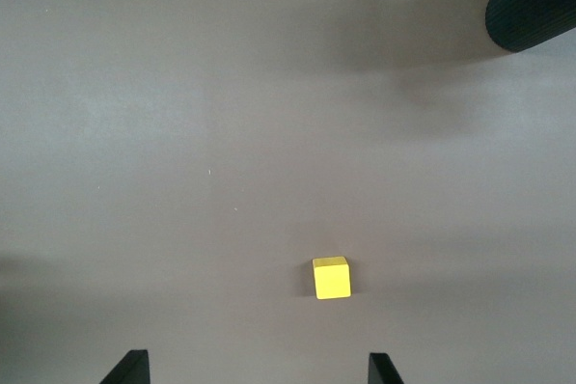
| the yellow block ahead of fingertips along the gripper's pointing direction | 37 cm. |
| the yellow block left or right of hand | Right. |
